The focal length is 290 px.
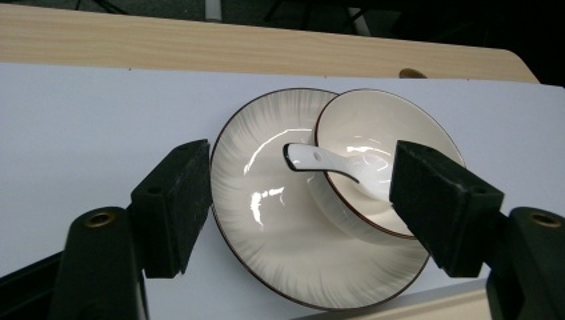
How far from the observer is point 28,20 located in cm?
29.4

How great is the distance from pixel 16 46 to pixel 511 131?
21.49 inches

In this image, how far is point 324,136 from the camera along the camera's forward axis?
0.21 metres

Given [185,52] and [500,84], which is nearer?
[185,52]

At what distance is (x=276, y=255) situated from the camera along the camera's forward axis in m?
0.21

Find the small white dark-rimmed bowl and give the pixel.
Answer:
(392, 142)

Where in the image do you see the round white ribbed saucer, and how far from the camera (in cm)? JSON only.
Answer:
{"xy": [267, 220], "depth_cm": 22.1}

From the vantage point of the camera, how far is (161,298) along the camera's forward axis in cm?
18.7

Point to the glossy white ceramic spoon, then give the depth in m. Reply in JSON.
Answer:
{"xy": [327, 163], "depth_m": 0.168}

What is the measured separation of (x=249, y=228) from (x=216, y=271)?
0.04m

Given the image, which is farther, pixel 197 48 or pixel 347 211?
pixel 197 48

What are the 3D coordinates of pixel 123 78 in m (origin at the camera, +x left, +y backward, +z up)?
(0.145, -0.262, 0.075)

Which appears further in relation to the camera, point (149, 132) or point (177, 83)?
point (177, 83)

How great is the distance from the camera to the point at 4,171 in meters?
0.20

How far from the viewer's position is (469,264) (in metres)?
0.08

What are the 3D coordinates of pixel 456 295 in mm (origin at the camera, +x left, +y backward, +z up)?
(-134, -222, -104)

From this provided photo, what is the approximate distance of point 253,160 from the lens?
0.24 metres

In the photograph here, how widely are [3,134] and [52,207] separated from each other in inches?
2.84

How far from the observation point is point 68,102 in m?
0.24

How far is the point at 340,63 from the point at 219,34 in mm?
156
